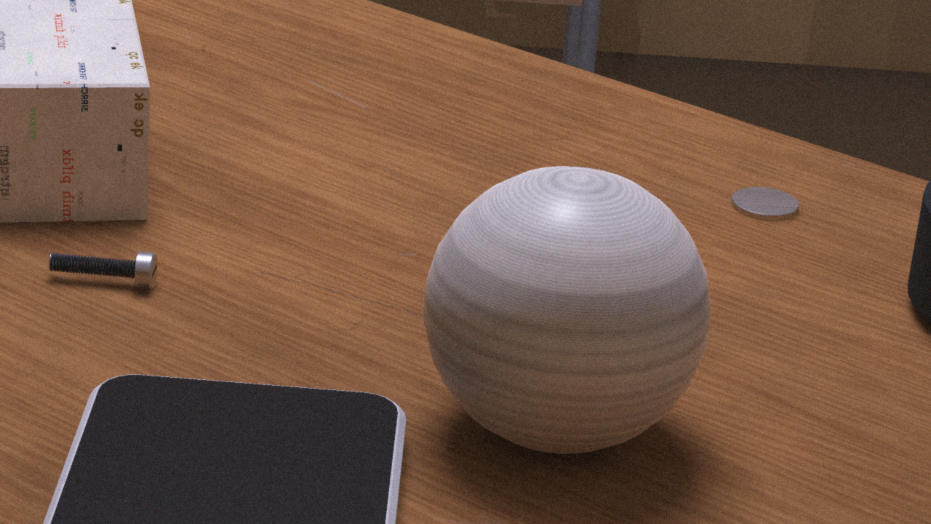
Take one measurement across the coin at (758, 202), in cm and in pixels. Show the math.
True size ≈ 1.9 cm
Edge pixels: (732, 198), (798, 209)
Size in the image = √((798 - 732)² + (209 - 198)²) = 67 px
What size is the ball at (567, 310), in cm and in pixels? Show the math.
True size ≈ 6.4 cm
Edge pixels: (567, 167), (567, 453)
Size in the image = 453 - 167 = 286 px
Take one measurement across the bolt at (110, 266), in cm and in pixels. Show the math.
True size ≈ 2.8 cm
Edge pixels: (48, 261), (156, 271)
Size in the image = √((156 - 48)² + (271 - 261)²) = 108 px
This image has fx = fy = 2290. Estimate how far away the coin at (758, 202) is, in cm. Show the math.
Distance = focal length × true size / size in the image = 2290 × 1.9 / 67 = 64.9 cm
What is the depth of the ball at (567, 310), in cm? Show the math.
Distance = focal length × true size / size in the image = 2290 × 6.4 / 286 = 51.2 cm
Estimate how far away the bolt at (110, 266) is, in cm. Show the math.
Distance = focal length × true size / size in the image = 2290 × 2.8 / 108 = 59.4 cm
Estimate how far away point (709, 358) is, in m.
0.576
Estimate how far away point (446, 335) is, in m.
0.505
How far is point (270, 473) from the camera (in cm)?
49.5
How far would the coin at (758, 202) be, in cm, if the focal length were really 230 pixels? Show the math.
Distance = focal length × true size / size in the image = 230 × 1.9 / 67 = 6.5 cm
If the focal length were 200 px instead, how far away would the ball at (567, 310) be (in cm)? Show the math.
Distance = focal length × true size / size in the image = 200 × 6.4 / 286 = 4.5 cm
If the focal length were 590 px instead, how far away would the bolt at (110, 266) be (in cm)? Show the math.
Distance = focal length × true size / size in the image = 590 × 2.8 / 108 = 15.3 cm
